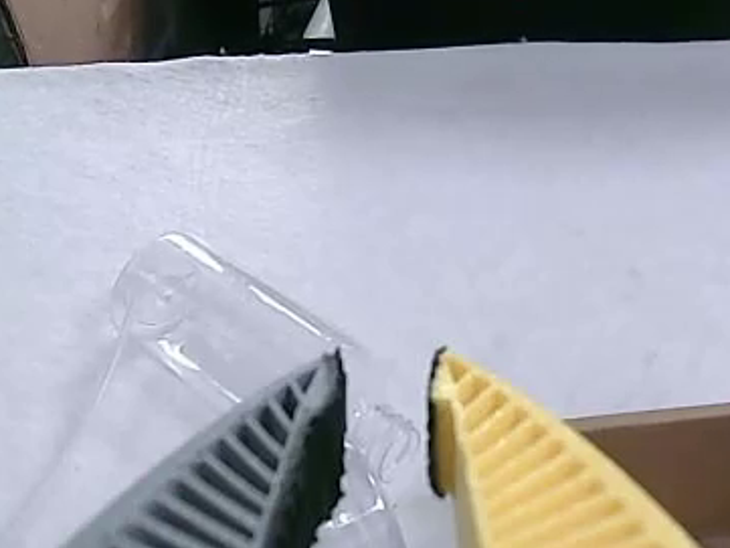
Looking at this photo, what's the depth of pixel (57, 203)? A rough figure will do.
about 38 cm
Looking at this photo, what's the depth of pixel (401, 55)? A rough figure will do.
about 45 cm
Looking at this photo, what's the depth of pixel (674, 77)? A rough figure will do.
about 42 cm
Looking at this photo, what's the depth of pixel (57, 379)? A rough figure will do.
about 31 cm
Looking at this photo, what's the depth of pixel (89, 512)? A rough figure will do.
about 27 cm
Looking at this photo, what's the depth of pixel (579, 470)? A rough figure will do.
about 11 cm
